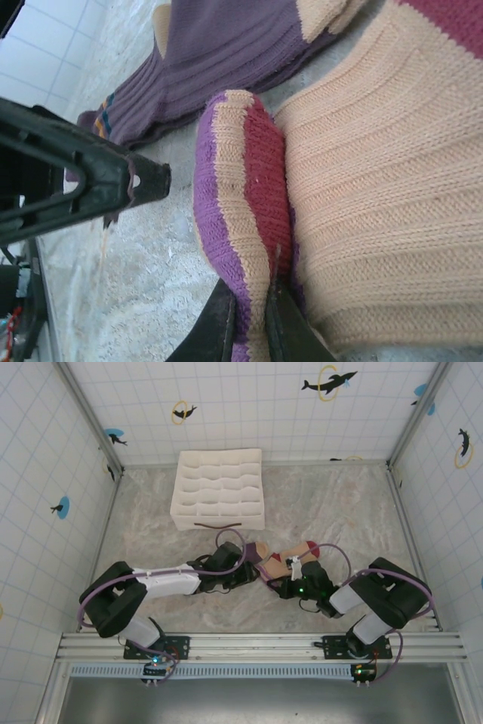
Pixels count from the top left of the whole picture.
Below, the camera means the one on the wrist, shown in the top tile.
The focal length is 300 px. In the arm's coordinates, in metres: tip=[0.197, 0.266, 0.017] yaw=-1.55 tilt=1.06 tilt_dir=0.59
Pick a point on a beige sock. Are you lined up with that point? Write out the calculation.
Beige sock: at (378, 196)
Where the gripper would land if lowered vertically: (262, 289)
Offset right in the image ≈ 0.043 m
Offset up in the image ≈ 0.022 m
Image right, in the arm's axes = (cos(yaw), sin(yaw)) = (cos(-1.55), sin(-1.55)) = (0.021, -1.000)
Image up, in the arm's axes = (-sin(yaw), cos(yaw)) = (1.000, 0.021)
Move = offset right × image right + offset up × image up = 0.043 × (0.021, -1.000) + 0.022 × (1.000, 0.021) = (0.023, -0.043) m
Goal = tip + move = (0.197, 0.266) + (0.023, -0.043) = (0.220, 0.223) m
Length of the move = √(0.023² + (-0.043)²) = 0.049 m
Lined up (within 0.02 m)? 0.049 ≥ 0.02, so no
